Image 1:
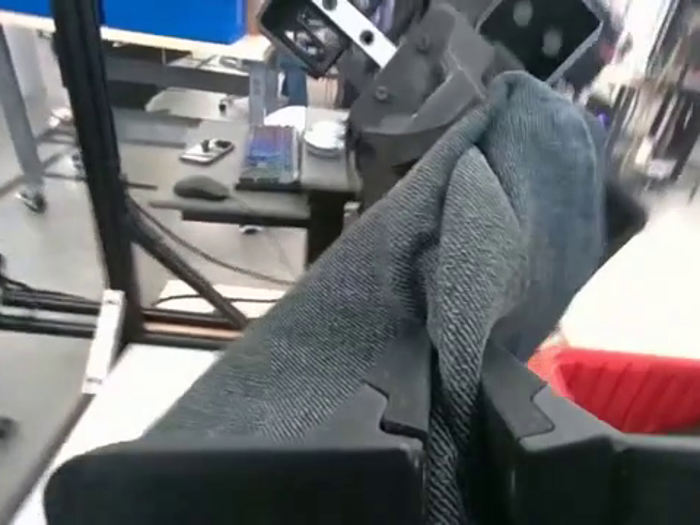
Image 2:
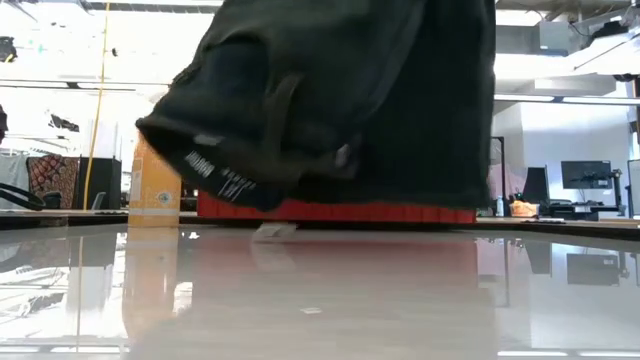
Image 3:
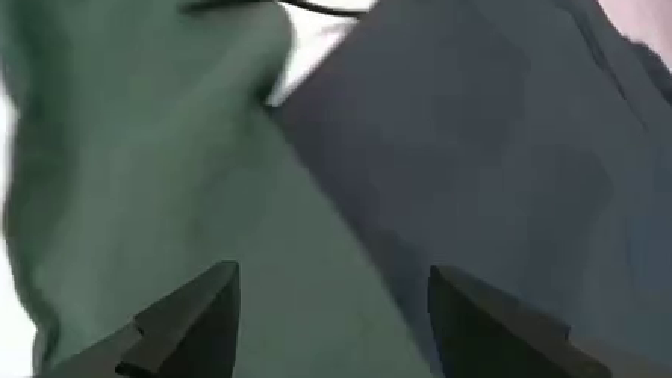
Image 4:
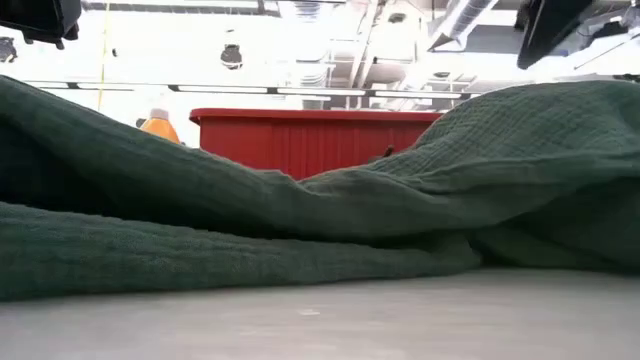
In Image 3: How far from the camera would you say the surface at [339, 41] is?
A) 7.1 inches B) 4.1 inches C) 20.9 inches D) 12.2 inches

D) 12.2 inches

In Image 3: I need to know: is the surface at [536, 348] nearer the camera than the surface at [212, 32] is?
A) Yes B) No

A) Yes

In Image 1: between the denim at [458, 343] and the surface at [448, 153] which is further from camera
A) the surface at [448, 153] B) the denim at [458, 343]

A) the surface at [448, 153]

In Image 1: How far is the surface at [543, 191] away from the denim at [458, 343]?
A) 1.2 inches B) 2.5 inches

B) 2.5 inches

